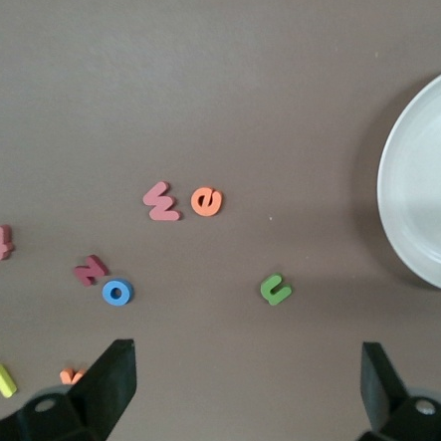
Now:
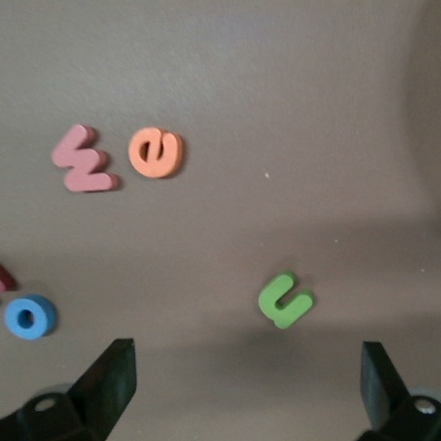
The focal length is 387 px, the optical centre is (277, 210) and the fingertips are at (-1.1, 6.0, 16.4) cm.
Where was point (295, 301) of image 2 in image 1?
[281, 290]
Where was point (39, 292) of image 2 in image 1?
[124, 277]
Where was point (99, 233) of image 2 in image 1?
[166, 244]
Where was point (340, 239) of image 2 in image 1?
[309, 256]
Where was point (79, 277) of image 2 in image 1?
[151, 269]
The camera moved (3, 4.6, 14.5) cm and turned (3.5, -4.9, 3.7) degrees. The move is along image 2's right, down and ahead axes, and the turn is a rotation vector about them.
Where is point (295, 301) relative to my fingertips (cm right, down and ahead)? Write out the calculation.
Same point in image 1: (281, 290)
Lens distortion: small
Without the rotation = (281, 290) rotated by (-3.5, 4.9, -3.7) degrees = (321, 314)
Disparity in x = 321 − 295 = 26 px
Pixels from centre = 321 − 277 = 44 px
Depth = (focal length × move right − pixels from centre × move ahead) ÷ disparity = (387 × 3 − 44 × 14.5) ÷ 26 = (1161 − 638) ÷ 26 = 523 ÷ 26 = 20.1 cm
Right of the camera = (x − centre x) × depth ÷ focal length = (295 − 277) × 20.1 ÷ 387 = 0.9 cm
Down from the camera = (y − centre y) × depth ÷ focal length = (301 − 210) × 20.1 ÷ 387 = 4.7 cm
Offset = (right, down, depth) − fingertips = (0.9, 4.7, 20.1) − (-1.1, 6.0, 16.4) = (2.0, -1.3, 3.7) cm
Between the fingers? no
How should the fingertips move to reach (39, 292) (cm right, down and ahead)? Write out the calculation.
Same point in image 1: (124, 277)
Lens distortion: small
Without the rotation = (124, 277) rotated by (-3.5, 4.9, -3.7) degrees = (165, 308)
Disparity in x = 165 − 39 = 126 px
Pixels from centre = 165 − 277 = -112 px
Depth = (focal length × move right − pixels from centre × move ahead) ÷ disparity = (387 × 3 − (-112) × 14.5) ÷ 126 = (1161 − (-1624)) ÷ 126 = 2785 ÷ 126 = 22.1 cm
Right of the camera ≈ -13.8 cm
Down from the camera ≈ 4.7 cm
Offset = (right, down, depth) − fingertips = (-13.8, 4.7, 22.1) − (-1.1, 6.0, 16.4) = (-12.7, -1.3, 5.7) cm
Between the fingers? no
